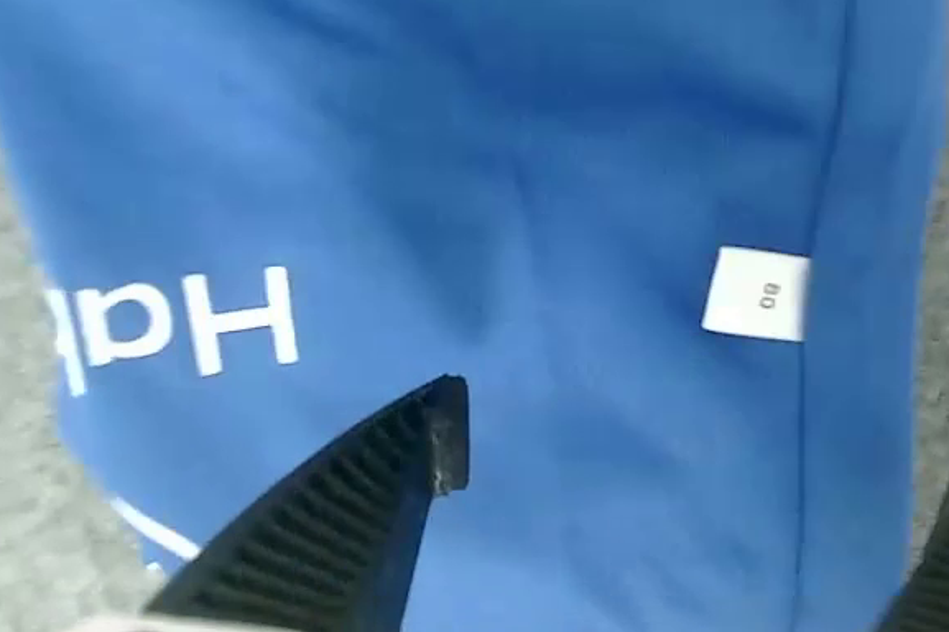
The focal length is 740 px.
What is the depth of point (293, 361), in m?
0.154
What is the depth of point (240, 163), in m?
0.145
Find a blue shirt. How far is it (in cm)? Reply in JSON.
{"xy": [523, 180], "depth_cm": 14.0}
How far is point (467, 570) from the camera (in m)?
0.164
